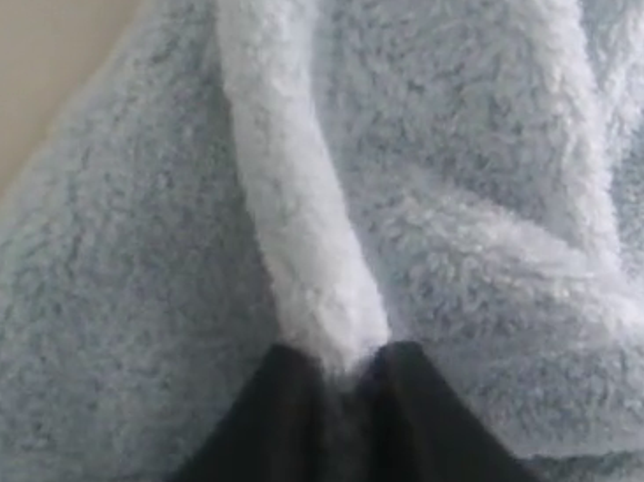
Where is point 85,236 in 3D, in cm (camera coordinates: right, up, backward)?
(-3.6, 0.1, -13.3)

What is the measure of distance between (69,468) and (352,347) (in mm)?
50

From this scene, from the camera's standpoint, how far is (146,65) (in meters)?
0.132

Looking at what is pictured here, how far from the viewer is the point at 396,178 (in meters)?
0.149

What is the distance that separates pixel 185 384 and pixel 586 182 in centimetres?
7.6

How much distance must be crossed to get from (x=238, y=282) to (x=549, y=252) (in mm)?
53

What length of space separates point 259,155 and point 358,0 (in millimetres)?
32

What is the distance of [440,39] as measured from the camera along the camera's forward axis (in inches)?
5.66

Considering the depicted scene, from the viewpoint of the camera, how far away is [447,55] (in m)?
0.144

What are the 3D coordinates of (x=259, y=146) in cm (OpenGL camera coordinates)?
(-1.0, 1.5, -13.4)

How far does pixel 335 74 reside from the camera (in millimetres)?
145

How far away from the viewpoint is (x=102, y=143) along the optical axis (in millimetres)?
131

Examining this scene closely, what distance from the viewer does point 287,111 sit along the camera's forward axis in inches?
5.28

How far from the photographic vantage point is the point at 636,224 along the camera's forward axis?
191 millimetres

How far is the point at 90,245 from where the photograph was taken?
13.4 cm

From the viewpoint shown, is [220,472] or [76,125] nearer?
[220,472]

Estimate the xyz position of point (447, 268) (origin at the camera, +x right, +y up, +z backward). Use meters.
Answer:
(0.021, -0.005, -0.144)

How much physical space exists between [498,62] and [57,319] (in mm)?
82

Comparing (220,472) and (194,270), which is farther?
(194,270)
